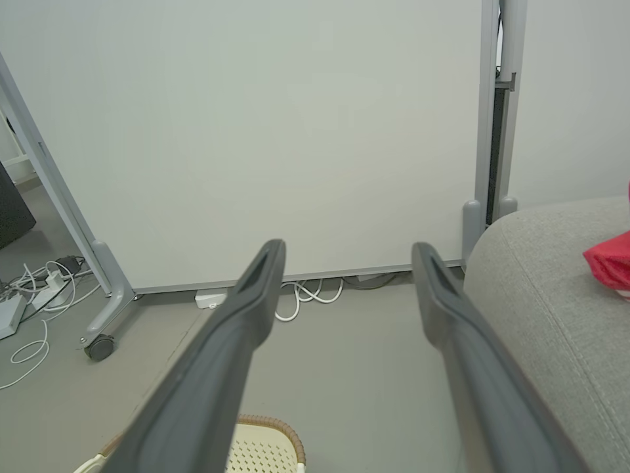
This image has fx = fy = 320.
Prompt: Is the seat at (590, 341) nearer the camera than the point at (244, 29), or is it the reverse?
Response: seat at (590, 341)

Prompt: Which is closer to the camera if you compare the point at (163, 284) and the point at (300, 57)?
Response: point at (300, 57)

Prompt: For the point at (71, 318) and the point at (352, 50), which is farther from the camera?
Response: point at (71, 318)

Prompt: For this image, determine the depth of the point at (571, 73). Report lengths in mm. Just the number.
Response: 538

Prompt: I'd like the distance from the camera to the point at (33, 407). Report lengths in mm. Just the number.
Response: 758

